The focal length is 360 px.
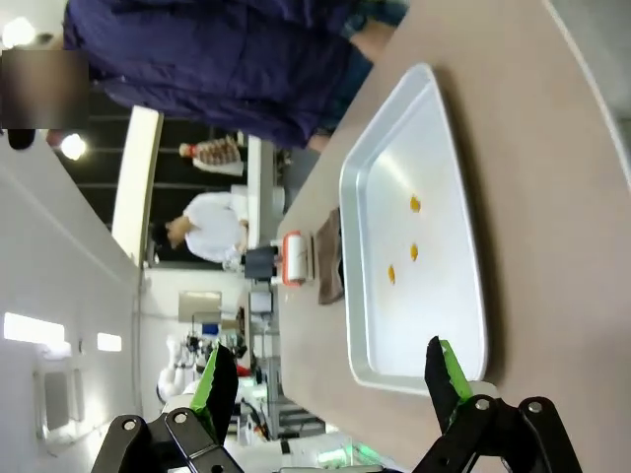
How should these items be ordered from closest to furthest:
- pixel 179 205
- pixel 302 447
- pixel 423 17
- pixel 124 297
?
pixel 423 17, pixel 302 447, pixel 124 297, pixel 179 205

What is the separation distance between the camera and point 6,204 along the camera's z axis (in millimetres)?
1802

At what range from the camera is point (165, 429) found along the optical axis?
91 millimetres

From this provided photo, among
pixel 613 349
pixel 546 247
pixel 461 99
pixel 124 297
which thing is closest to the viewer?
pixel 613 349

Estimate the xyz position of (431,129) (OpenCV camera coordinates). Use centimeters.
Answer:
(13.2, -13.0, 38.3)

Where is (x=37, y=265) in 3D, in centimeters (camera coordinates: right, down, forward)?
(-225.0, 17.7, 230.1)

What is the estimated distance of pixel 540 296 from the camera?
0.234 metres

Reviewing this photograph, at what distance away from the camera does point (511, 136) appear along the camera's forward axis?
267 mm

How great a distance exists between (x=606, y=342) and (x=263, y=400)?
8.064 feet

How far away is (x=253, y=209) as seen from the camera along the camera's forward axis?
2.143m

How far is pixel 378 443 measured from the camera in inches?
18.86

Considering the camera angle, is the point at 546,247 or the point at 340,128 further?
the point at 340,128

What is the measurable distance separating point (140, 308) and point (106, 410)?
2357mm

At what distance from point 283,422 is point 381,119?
238.3cm

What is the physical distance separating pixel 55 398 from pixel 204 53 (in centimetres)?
314.9

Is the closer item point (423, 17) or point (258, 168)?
point (423, 17)

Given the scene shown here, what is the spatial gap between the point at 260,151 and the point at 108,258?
3161mm

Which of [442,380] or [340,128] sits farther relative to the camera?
[340,128]

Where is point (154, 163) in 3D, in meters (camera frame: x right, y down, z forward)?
(-2.794, -1.399, 5.718)

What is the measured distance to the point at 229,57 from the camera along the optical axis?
0.631 meters

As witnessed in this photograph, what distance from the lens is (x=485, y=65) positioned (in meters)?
0.288

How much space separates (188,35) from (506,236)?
636 millimetres

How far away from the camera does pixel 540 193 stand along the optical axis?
0.776ft
